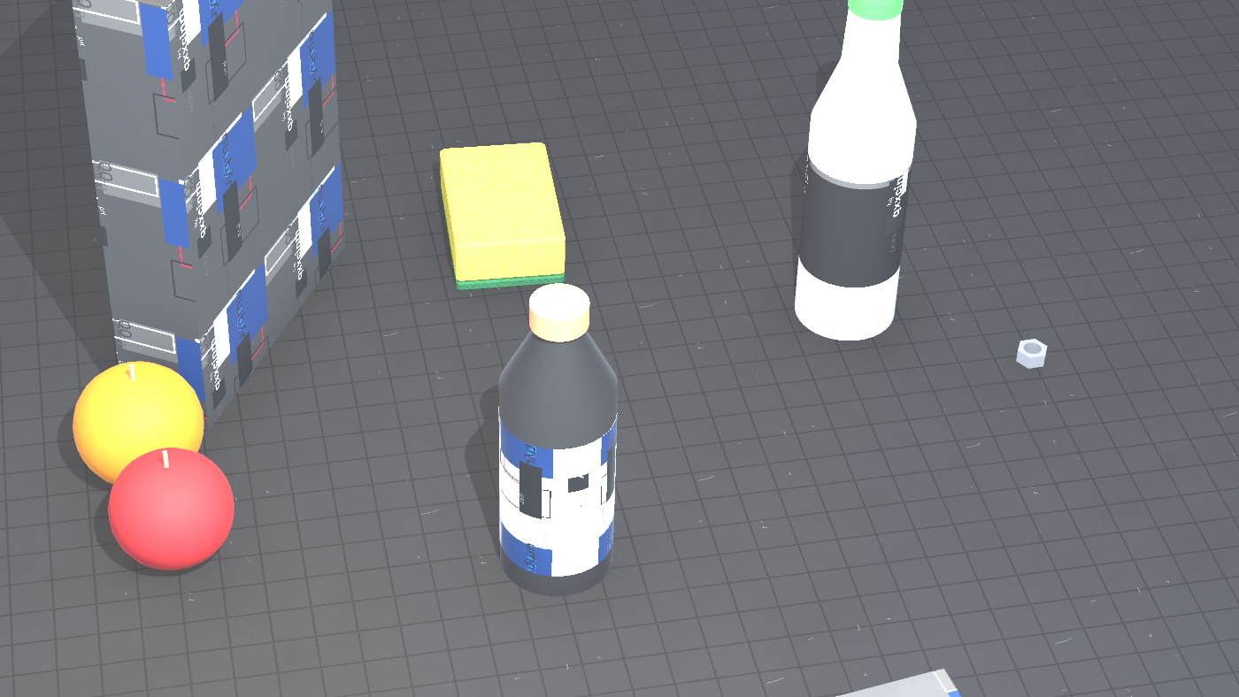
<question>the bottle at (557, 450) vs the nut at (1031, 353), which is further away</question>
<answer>nut</answer>
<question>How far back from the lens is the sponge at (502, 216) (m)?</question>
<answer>1.59</answer>
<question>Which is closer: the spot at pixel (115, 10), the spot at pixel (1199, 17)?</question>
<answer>spot at pixel (115, 10)</answer>
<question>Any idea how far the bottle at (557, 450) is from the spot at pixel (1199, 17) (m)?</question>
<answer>0.74</answer>
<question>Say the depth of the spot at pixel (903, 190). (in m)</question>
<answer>1.51</answer>
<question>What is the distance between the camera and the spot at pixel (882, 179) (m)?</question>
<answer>1.49</answer>
